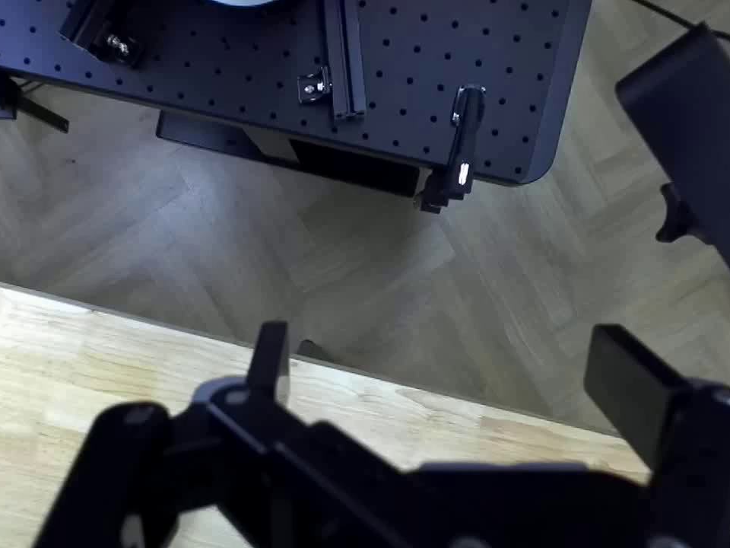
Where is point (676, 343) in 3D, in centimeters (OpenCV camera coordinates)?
(72.8, 16.4, 134.8)

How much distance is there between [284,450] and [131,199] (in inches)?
51.65

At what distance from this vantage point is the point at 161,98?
1.844 feet

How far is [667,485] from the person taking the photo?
85mm

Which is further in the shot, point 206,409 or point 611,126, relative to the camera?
point 611,126

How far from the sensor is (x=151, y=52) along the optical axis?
22.03 inches

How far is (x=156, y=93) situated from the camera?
1.843 feet

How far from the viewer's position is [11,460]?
60.9cm

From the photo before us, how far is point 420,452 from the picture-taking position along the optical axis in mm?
630

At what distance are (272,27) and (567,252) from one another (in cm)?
97.0

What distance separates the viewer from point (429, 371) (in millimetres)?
1321

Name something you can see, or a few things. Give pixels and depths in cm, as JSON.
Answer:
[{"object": "black perforated platform", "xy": [273, 69], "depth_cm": 56.5}]

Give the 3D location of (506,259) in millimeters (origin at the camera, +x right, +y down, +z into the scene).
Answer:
(329, -32, 1319)

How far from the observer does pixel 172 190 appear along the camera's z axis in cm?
127.8

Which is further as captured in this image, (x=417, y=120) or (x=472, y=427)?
(x=472, y=427)

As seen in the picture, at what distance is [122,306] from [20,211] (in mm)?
322

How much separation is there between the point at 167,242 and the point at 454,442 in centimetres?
89.8

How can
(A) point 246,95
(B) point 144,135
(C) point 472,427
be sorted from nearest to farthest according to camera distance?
(A) point 246,95
(C) point 472,427
(B) point 144,135
